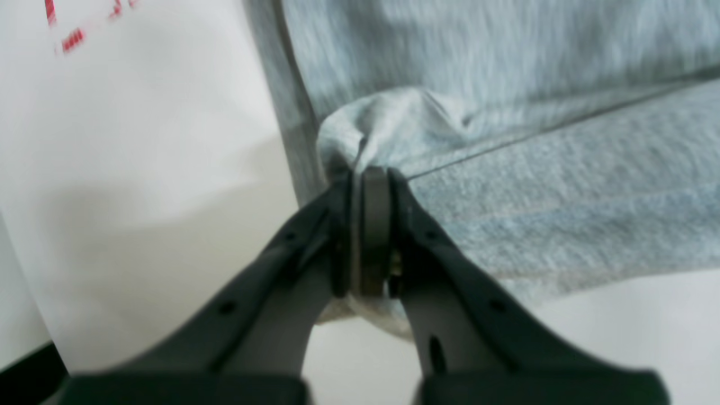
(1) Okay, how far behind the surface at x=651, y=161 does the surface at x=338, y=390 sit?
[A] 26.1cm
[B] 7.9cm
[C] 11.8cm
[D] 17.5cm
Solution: B
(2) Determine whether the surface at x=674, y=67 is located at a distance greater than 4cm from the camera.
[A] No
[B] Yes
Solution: B
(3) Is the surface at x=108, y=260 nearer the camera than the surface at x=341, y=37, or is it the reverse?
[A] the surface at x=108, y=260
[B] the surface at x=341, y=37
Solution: B
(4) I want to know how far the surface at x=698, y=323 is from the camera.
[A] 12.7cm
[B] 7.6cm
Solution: A
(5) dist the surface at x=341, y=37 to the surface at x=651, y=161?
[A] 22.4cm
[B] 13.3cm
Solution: B
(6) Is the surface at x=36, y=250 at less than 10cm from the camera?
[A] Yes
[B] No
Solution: B
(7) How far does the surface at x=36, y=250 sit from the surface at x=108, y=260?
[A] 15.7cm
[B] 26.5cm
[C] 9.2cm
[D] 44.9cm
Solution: C
